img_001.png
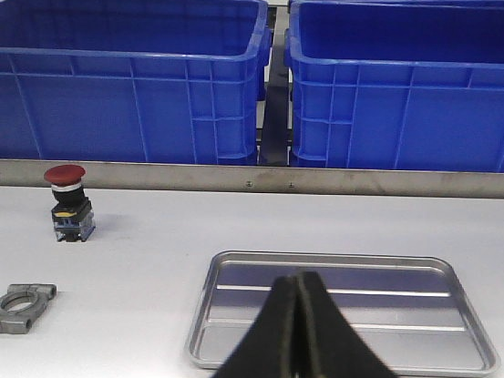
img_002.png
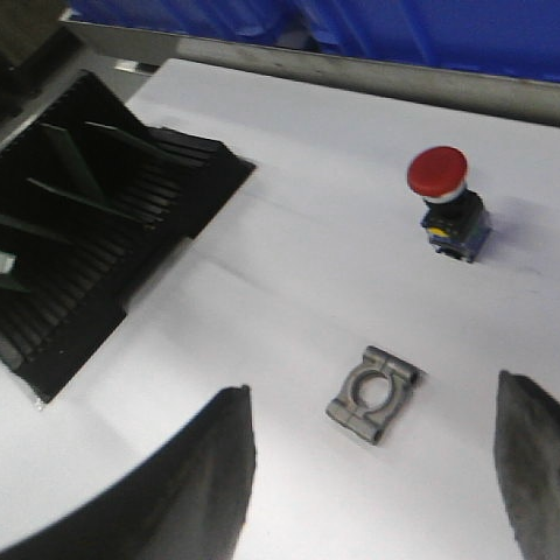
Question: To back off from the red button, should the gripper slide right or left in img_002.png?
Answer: Left.

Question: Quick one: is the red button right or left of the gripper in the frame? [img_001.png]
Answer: Left.

